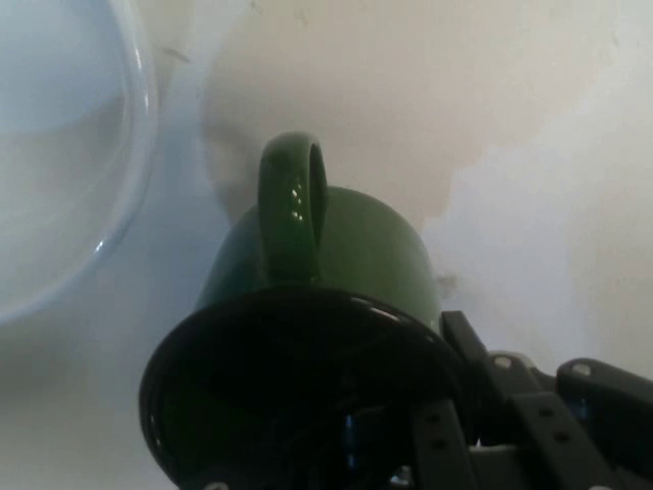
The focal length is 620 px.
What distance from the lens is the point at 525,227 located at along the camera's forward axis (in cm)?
25.0

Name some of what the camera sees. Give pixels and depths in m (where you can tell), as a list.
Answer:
- green mug (307,307)
- pale blue bowl (61,153): 0.237 m

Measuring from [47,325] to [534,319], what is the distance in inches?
8.02

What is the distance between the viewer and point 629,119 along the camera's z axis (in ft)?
0.785

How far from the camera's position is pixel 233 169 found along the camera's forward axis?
0.802 ft

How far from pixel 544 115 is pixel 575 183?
3.0 centimetres

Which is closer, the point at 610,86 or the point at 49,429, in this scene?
the point at 610,86

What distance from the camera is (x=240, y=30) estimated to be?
9.10 inches

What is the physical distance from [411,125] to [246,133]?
0.064 meters

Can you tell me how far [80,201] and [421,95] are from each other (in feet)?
0.447

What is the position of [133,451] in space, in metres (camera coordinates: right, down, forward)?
(-0.086, 0.092, 0.276)

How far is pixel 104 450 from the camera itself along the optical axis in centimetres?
27.6

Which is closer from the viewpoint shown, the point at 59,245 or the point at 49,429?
the point at 59,245

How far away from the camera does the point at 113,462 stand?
27.8 centimetres

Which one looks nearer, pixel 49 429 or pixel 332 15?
pixel 332 15

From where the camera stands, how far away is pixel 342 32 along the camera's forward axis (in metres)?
0.231

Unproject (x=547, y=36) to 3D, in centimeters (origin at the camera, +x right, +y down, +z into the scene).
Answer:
(8.2, -7.7, 23.2)

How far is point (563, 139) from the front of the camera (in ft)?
0.791
